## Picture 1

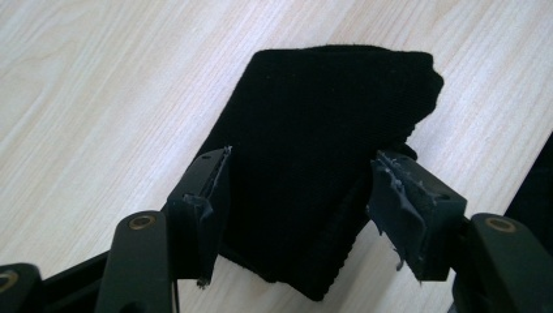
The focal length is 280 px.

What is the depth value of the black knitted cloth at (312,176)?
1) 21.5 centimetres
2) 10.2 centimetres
2
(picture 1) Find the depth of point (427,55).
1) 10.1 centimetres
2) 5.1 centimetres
1
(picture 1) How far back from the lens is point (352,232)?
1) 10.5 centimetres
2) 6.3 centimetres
1
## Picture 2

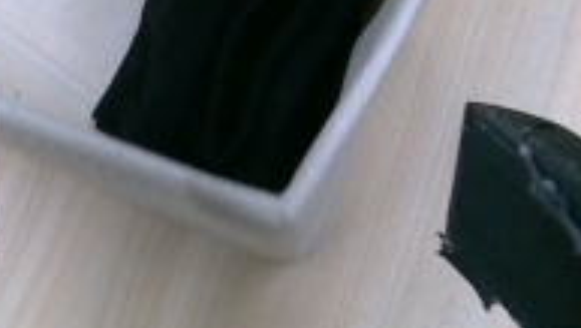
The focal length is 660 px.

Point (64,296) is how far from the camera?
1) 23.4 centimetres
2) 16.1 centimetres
1
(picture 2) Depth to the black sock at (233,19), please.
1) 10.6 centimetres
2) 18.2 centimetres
2
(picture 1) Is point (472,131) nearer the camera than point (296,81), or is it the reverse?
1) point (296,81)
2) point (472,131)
1
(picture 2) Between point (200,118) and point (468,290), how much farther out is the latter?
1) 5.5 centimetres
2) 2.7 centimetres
1
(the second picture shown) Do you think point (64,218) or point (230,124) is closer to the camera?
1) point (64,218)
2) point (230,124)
2
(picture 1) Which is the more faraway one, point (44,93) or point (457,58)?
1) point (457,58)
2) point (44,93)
2
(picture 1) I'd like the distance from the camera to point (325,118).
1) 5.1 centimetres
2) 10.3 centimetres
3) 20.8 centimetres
2
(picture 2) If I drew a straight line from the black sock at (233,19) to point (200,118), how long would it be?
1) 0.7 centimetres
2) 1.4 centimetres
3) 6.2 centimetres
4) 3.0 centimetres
4
